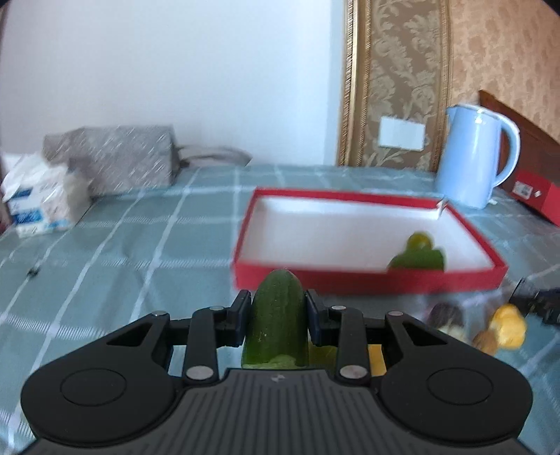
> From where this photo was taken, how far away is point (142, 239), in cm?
30.2 centimetres
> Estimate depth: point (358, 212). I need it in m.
0.382 metres
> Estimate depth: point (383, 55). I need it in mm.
573 millimetres
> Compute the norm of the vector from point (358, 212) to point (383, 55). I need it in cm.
54.1 centimetres
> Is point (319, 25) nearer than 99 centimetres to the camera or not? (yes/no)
Yes
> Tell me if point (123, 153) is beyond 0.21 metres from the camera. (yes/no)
Yes
